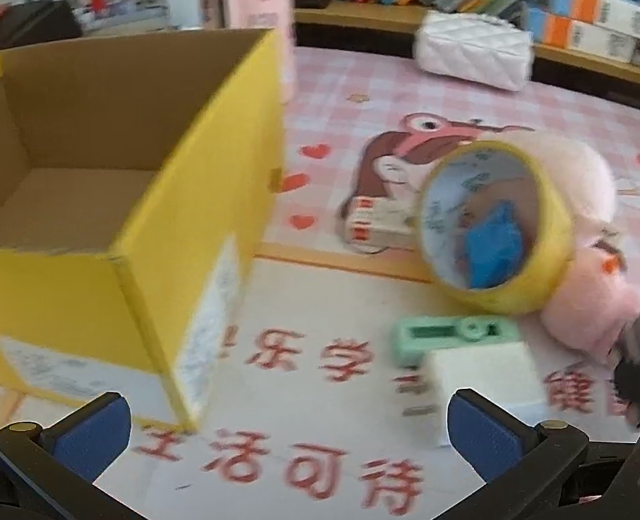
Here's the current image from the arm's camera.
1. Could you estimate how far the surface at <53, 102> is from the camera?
around 333 millimeters
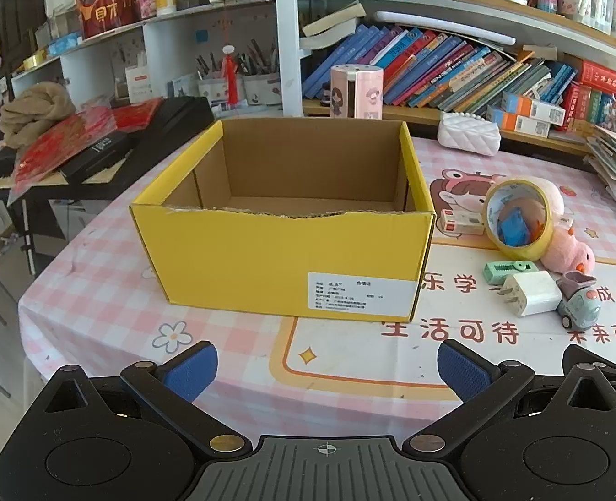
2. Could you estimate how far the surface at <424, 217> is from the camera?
around 222 millimeters
